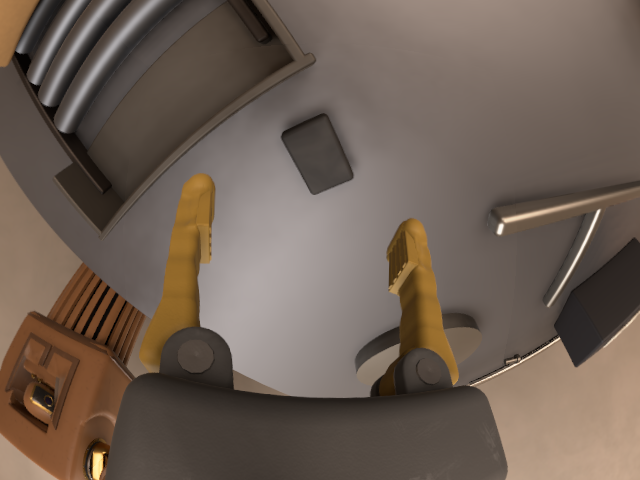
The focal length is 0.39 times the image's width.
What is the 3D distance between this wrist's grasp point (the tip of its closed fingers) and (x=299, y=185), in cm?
9.1

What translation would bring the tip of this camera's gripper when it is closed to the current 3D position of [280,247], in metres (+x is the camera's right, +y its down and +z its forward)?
(-0.035, 0.021, 0.126)

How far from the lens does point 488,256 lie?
289 mm

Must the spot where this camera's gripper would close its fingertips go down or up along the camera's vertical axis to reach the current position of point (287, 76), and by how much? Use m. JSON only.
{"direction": "up", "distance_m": 0.077}

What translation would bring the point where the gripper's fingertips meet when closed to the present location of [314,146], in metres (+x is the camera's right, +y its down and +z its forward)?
(0.002, -0.058, 0.047)

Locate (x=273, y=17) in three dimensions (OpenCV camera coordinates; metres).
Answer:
(-0.024, -0.117, 0.093)

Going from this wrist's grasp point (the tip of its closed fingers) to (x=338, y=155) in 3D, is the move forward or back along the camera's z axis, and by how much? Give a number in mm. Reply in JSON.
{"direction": "forward", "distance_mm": 52}

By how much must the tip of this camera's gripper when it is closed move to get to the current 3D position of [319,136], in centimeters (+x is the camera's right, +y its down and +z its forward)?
(0.6, -6.5, 4.2)

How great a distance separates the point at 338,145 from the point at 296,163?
1.41 inches

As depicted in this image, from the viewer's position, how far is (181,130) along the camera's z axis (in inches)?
6.79

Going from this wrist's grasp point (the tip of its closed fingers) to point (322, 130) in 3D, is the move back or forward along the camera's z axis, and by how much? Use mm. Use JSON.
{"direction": "forward", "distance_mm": 39}

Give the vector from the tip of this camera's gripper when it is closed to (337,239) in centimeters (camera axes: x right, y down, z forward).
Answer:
(2.4, 1.2, 12.3)

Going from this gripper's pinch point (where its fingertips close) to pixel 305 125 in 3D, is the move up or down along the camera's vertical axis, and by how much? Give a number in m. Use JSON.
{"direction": "up", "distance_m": 0.072}

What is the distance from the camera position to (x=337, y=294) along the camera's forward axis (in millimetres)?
314

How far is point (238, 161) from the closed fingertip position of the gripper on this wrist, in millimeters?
106

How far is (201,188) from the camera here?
106 millimetres

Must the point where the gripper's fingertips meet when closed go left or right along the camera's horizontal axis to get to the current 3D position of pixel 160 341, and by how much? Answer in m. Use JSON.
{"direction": "left", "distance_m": 0.034}

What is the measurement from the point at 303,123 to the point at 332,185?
0.057 meters

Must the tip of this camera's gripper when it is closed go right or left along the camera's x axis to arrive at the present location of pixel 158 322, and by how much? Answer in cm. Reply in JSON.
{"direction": "left", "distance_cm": 3.7}
